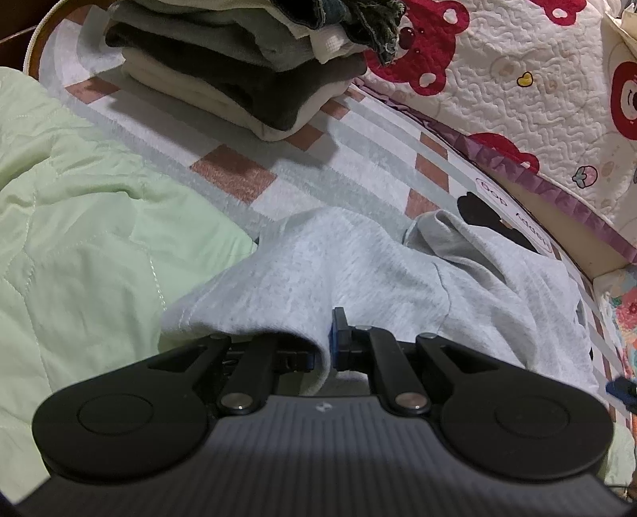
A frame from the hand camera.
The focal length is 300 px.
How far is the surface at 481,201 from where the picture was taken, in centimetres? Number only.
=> 48.3
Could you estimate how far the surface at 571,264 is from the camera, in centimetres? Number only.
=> 61.0
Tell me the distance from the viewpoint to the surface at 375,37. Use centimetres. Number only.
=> 21.1
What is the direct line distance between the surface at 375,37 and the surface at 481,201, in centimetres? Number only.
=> 38.0
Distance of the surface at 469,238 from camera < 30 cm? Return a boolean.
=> true
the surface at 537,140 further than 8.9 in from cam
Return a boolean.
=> true
